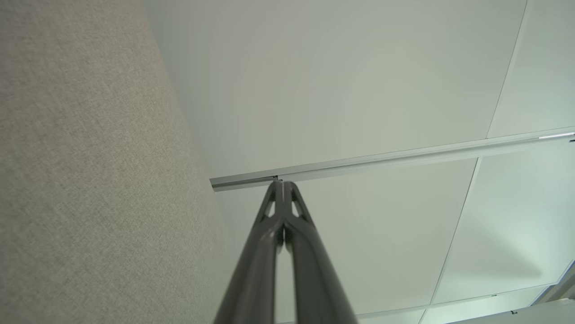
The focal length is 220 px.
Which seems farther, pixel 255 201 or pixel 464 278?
pixel 464 278

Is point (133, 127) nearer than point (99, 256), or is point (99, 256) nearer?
point (99, 256)

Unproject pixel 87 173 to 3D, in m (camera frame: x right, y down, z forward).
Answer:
(-0.161, 0.001, 0.170)

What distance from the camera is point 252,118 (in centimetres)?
68.8

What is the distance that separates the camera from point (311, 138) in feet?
2.412

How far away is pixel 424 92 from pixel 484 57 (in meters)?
0.196

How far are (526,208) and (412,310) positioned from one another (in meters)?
0.834

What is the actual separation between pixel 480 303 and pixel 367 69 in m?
1.671

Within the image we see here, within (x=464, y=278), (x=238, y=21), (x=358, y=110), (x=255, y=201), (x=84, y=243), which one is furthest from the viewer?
(x=464, y=278)

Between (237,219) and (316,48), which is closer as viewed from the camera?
(316,48)

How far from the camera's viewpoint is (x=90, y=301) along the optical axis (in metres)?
0.154

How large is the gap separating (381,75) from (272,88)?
0.324 m

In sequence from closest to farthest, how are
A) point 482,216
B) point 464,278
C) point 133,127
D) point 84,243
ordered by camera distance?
point 84,243 → point 133,127 → point 482,216 → point 464,278

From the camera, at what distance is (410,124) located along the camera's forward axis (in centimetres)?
73.1

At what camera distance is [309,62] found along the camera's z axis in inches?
24.46

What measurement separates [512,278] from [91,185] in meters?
1.924

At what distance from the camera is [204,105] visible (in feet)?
2.158

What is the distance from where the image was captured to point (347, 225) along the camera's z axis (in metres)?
0.942

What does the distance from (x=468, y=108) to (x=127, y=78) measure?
2.998 feet

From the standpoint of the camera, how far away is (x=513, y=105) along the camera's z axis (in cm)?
69.7

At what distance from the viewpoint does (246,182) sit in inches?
31.95

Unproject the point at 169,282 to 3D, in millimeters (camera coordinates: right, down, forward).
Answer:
(-136, 127, 248)

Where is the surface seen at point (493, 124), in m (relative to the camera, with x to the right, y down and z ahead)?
(0.702, -0.162, 0.733)
